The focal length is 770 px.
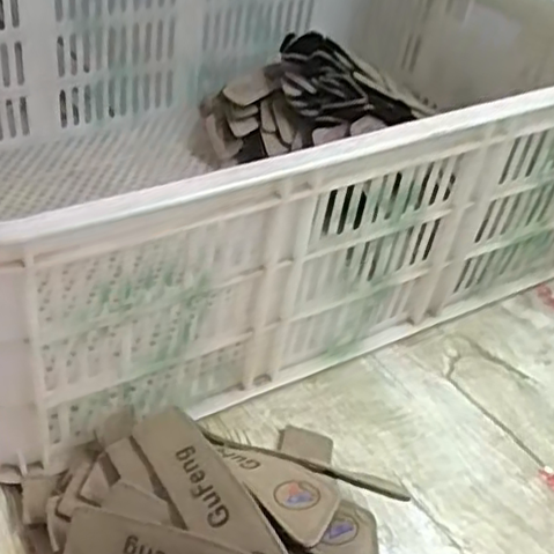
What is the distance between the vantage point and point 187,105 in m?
0.923

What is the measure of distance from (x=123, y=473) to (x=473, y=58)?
62.2 centimetres

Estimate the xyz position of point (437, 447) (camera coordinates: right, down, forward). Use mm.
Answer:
(115, 124, 561)

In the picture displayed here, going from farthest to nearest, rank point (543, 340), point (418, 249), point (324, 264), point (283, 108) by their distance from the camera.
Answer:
1. point (283, 108)
2. point (543, 340)
3. point (418, 249)
4. point (324, 264)

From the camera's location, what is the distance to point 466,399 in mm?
610

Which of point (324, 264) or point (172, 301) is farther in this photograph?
point (324, 264)

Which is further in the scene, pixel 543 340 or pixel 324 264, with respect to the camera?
pixel 543 340

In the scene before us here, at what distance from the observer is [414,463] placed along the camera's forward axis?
546mm

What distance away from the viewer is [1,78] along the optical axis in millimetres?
786

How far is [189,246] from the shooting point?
440 millimetres

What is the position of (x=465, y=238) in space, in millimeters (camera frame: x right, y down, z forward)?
(144, -27, 630)

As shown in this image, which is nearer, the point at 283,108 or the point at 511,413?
the point at 511,413

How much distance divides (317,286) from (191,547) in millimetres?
217

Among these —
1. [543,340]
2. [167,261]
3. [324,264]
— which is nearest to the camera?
[167,261]

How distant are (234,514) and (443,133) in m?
0.279

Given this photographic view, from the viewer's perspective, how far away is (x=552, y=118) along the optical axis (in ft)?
1.956

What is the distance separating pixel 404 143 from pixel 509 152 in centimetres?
12.2

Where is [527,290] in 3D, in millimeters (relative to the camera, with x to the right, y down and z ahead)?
(227, 16, 741)

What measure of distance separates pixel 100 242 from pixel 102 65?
1.670 feet

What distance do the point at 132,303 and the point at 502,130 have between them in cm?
28.8

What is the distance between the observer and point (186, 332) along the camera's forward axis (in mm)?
482

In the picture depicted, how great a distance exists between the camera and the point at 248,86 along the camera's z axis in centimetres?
86.3

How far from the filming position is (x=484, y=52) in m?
0.865
